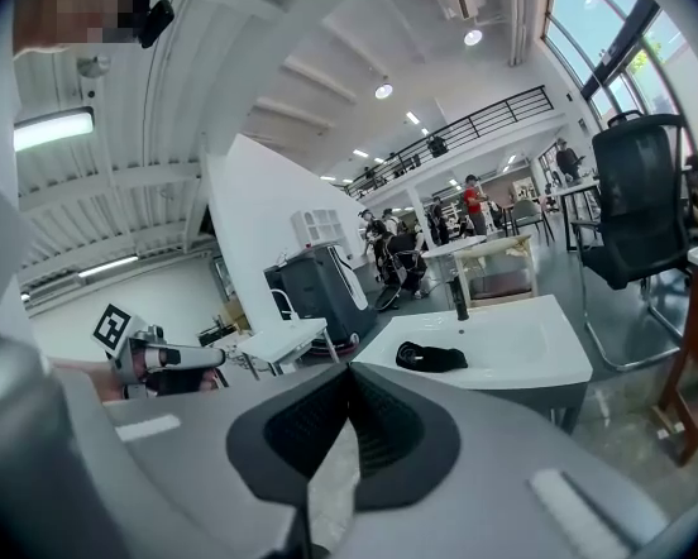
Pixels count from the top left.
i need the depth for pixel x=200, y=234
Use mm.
~3340 millimetres
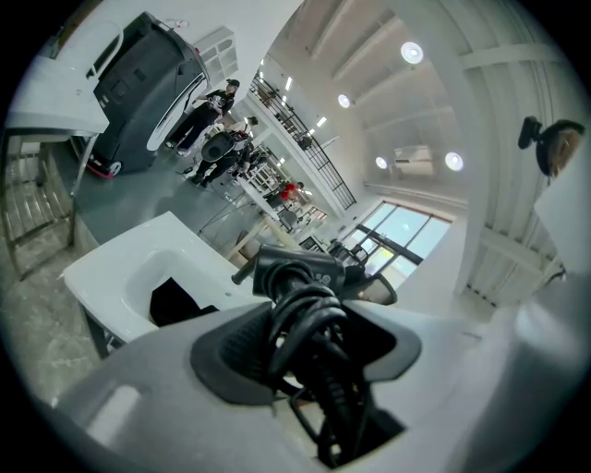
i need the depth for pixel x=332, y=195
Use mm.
~6226 millimetres
